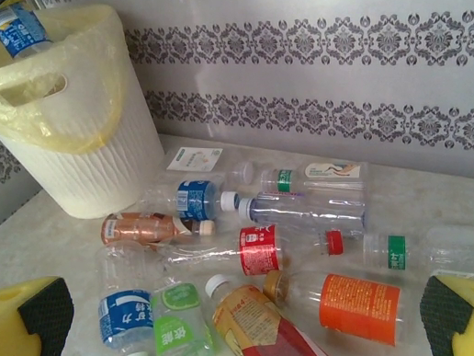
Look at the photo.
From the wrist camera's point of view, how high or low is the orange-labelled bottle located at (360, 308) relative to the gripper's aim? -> 21.9 cm down.
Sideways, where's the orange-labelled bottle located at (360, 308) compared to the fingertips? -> 11.5 cm to the right.
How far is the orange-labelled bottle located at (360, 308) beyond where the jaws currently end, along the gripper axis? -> 18.8 cm.
